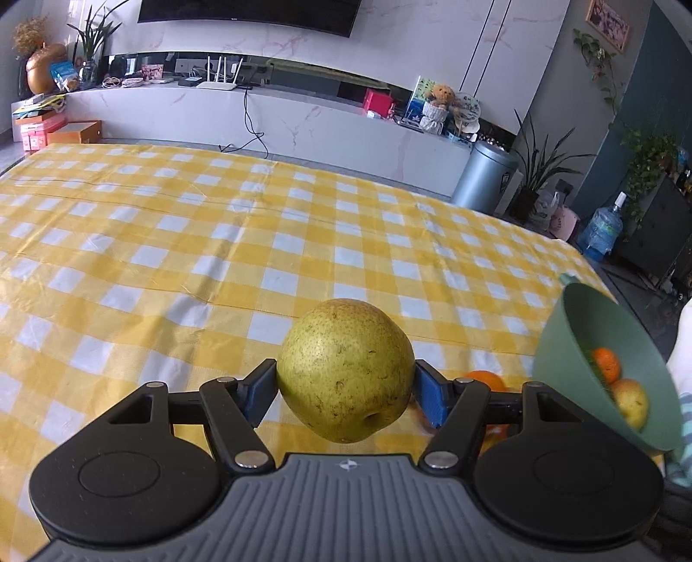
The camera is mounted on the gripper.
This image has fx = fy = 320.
[request] Camera-to-point [565, 349] range?
A) 194 mm B) 117 mm
[reply] A) 194 mm
[request] Estimate the real-world distance between the yellow checked tablecloth located at [216, 225] and point [456, 410].
A) 292 mm B) 640 mm
[reply] A) 292 mm
[request] is the yellow checked tablecloth located at [216, 225] nearer to camera compared to point [152, 352]
A) Yes B) No
[reply] B) No
[request] What distance separates point [467, 70] from point [565, 349]?
A) 1864 mm B) 4034 mm C) 862 mm
[reply] A) 1864 mm
[request] Based on this photo, what's the distance between point [441, 409] and point [429, 121]?
A) 1790 mm B) 5836 mm C) 3232 mm
[reply] A) 1790 mm
[request] Estimate, in the real 3D scene, the distance from point [211, 143] to point [152, 352].
A) 436 mm B) 229 mm C) 1585 mm D) 831 mm
[reply] C) 1585 mm
[request] which is nearer, point [441, 409] or point [429, 121]
A) point [441, 409] B) point [429, 121]
[reply] A) point [441, 409]
[request] How much distance separates the camera from point [211, 143]?
A) 652 mm B) 1431 mm
[reply] B) 1431 mm
